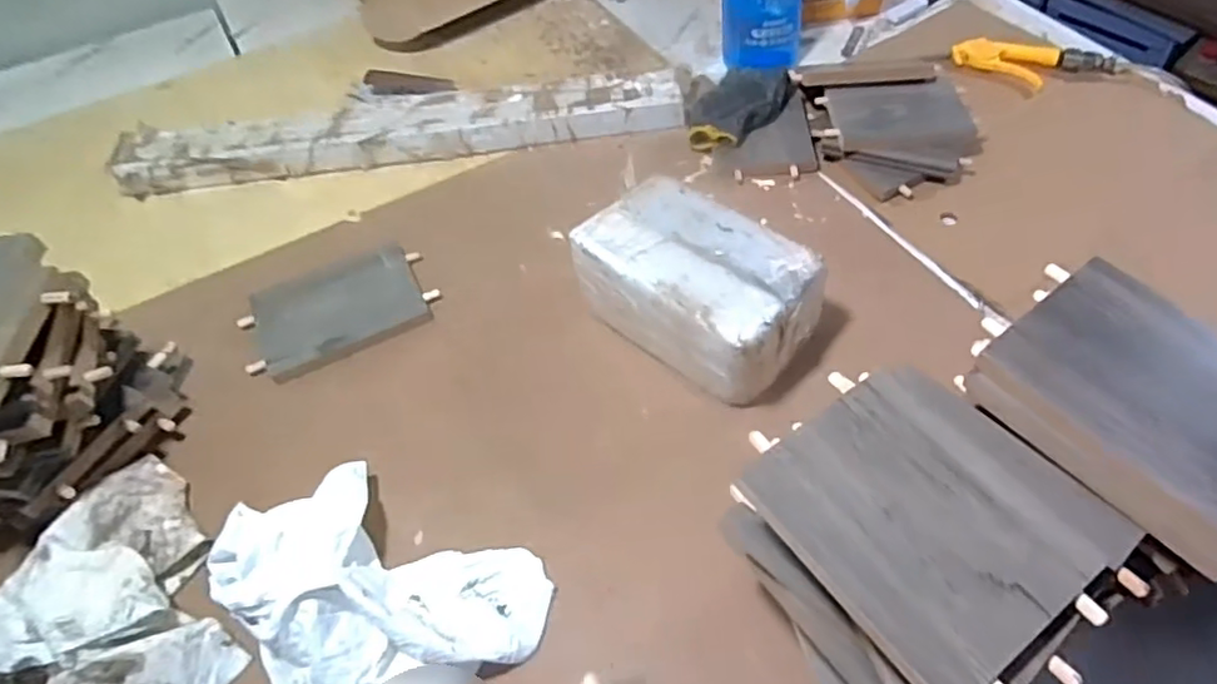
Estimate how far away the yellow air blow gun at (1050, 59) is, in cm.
94.7
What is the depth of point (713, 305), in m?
0.608
